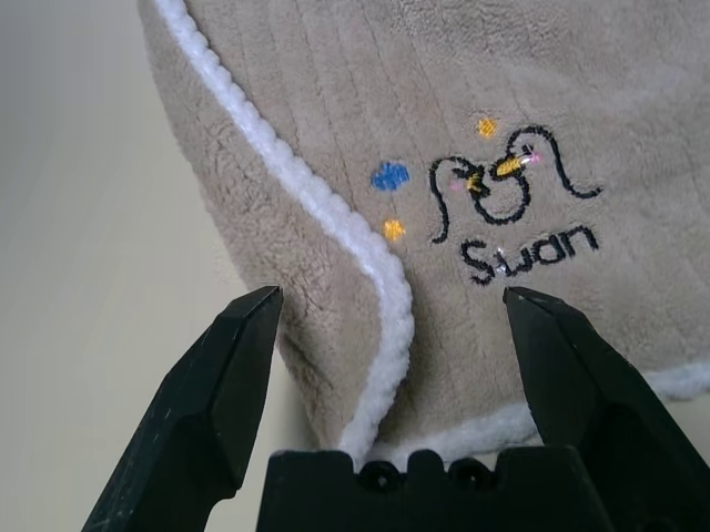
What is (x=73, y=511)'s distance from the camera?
131mm

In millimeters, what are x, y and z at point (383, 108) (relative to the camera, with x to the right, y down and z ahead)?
(11, -51, 141)

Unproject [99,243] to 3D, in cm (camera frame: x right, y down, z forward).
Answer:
(-8.8, -0.8, 15.2)

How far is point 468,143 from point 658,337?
80 millimetres

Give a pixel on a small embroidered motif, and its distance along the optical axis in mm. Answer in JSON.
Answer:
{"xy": [514, 188], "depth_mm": 137}

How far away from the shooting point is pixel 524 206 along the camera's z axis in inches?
5.34

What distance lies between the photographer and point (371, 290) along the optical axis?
0.420 feet

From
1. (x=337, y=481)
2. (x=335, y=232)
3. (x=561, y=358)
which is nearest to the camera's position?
(x=337, y=481)

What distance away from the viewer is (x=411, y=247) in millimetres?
135

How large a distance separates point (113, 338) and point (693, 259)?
18.3 cm

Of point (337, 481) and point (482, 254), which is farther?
point (482, 254)

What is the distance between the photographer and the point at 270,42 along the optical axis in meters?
0.15

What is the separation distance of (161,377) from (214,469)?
66 millimetres

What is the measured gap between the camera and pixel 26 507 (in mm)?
133

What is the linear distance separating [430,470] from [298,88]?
0.407 feet

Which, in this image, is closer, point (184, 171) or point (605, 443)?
point (605, 443)

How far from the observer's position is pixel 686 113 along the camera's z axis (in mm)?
136

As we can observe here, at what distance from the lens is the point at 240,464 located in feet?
0.29
